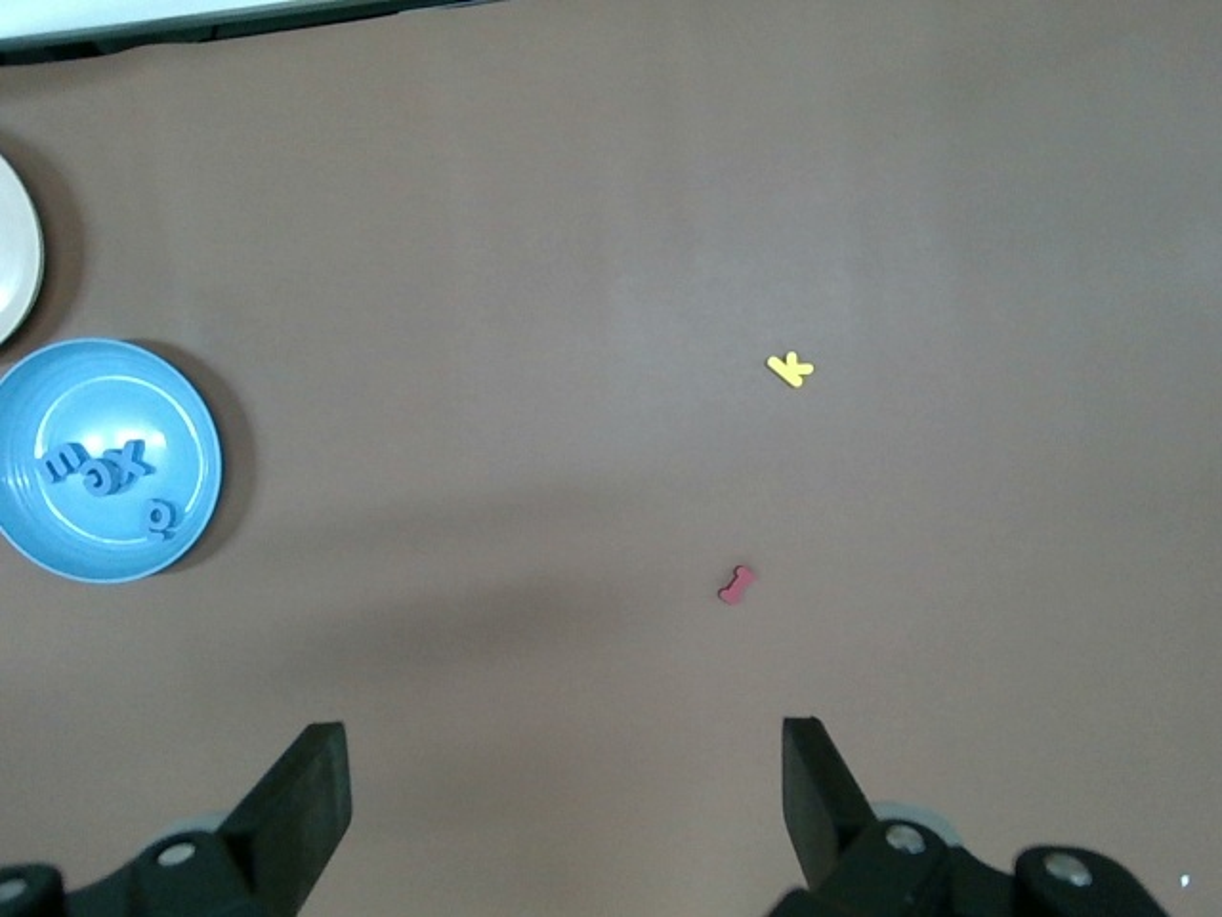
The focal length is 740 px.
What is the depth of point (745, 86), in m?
0.585
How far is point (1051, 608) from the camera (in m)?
0.618
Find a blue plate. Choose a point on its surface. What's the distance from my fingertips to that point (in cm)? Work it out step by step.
Where the fingertips would meet: at (566, 730), depth ≈ 16.4 cm
Blue plate: at (107, 438), depth ≈ 60.8 cm
Ahead = object depth − fingertip depth = 60.8 − 16.4 = 44.4 cm
Right of the fingertips ≈ -41.0 cm
Down from the fingertips ≈ -7.9 cm
Straight-line distance = √(ahead² + right² + down²) = √(44.4² + (-41.0)² + (-7.9)²) = 60.9 cm
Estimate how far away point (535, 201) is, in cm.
59.4
